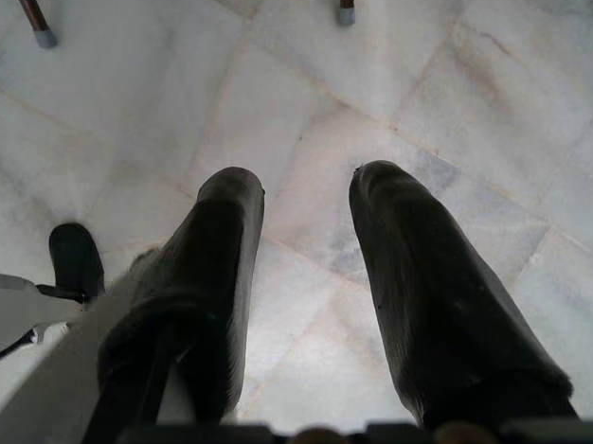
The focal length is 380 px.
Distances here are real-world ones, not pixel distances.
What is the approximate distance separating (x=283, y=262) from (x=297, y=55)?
0.351 metres

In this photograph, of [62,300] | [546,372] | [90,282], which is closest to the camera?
[546,372]

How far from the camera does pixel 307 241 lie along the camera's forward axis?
657 mm

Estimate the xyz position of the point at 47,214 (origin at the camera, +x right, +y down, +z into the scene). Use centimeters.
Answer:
(-41.7, -1.3, 63.4)

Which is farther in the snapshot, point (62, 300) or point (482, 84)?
point (482, 84)

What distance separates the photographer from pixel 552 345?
2.318ft

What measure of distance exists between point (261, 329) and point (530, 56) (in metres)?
0.663

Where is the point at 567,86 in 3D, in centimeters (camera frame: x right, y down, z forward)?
(47.0, -23.5, 65.9)

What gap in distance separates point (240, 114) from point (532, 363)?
0.614 meters

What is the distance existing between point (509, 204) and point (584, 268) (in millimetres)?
184

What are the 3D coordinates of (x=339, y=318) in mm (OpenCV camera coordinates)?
(75, 170, 672)

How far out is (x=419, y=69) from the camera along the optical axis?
0.645 meters

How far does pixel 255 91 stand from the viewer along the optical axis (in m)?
0.634

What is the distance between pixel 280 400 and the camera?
0.687 metres

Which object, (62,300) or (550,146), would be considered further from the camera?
(550,146)

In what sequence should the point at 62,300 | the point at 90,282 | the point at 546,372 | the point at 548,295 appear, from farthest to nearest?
1. the point at 548,295
2. the point at 90,282
3. the point at 62,300
4. the point at 546,372

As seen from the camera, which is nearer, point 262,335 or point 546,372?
point 546,372

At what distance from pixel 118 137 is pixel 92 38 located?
0.167 meters

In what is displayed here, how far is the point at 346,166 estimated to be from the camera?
2.128ft

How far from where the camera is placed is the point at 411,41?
64.2 cm

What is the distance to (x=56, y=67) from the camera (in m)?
0.618

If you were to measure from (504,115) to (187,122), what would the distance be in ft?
1.782

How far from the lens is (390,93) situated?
0.644m
